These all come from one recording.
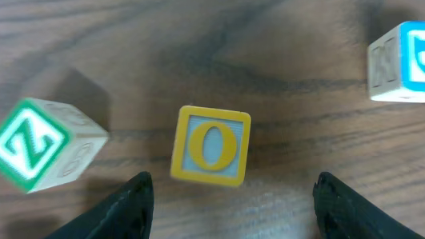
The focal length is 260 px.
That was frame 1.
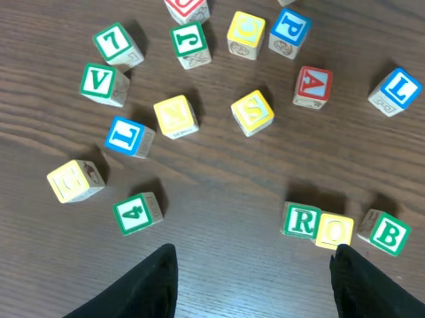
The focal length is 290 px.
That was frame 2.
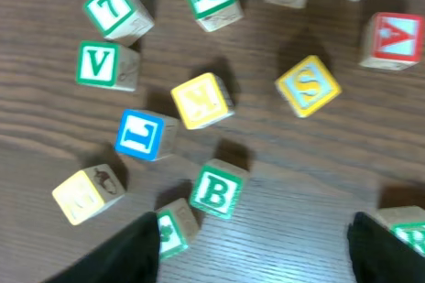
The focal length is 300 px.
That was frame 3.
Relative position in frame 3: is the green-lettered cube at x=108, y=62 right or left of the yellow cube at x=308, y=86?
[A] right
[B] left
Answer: [B] left
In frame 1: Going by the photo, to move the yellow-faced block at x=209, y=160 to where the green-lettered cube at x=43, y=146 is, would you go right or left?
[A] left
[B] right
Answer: [A] left
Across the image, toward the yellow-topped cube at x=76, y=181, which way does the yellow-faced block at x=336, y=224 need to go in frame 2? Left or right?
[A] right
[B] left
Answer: [B] left
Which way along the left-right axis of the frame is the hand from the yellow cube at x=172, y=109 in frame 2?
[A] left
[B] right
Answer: [B] right
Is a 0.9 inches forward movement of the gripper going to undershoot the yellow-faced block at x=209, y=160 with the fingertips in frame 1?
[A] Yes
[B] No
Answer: [B] No
